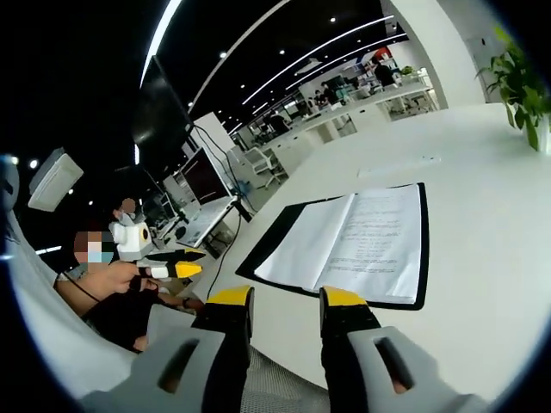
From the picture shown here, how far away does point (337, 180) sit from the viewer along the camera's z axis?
2.107 feet

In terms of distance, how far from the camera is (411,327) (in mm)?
159

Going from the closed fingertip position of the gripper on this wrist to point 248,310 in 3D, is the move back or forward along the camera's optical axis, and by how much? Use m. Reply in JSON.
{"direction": "back", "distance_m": 0.046}

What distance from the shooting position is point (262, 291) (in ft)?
1.291

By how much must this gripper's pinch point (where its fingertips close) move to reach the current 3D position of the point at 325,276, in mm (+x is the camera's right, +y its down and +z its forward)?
(76, 62, 193)

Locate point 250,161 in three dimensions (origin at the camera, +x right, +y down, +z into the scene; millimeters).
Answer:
(-646, -998, 3541)

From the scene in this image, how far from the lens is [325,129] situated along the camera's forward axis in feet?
10.191

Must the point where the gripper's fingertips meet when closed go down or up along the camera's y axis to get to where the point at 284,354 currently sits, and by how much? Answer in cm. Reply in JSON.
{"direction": "down", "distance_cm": 17.5}

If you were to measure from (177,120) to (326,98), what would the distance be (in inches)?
235.41

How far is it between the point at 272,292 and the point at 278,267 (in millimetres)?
70

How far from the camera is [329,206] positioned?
52.5 cm

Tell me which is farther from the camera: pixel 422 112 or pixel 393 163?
pixel 422 112

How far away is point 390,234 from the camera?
11.98 inches

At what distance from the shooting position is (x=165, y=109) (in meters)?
0.436

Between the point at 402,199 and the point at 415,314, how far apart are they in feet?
0.880

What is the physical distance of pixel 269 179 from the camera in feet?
11.805

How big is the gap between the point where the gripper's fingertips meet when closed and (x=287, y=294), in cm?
24.6

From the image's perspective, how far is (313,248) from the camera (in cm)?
41.0

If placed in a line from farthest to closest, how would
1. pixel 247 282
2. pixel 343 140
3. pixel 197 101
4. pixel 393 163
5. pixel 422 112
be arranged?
pixel 197 101
pixel 422 112
pixel 343 140
pixel 393 163
pixel 247 282

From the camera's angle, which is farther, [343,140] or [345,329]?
[343,140]

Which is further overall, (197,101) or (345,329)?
(197,101)

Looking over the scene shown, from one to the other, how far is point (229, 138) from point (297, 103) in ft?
8.235

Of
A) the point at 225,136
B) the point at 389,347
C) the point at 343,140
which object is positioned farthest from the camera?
the point at 225,136

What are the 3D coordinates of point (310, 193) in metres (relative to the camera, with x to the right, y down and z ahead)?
(0.104, -0.066, 0.681)

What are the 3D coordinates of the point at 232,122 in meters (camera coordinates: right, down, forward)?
(-1.587, -2.794, 5.126)

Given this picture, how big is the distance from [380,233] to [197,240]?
0.553 metres

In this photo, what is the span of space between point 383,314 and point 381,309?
1.0cm
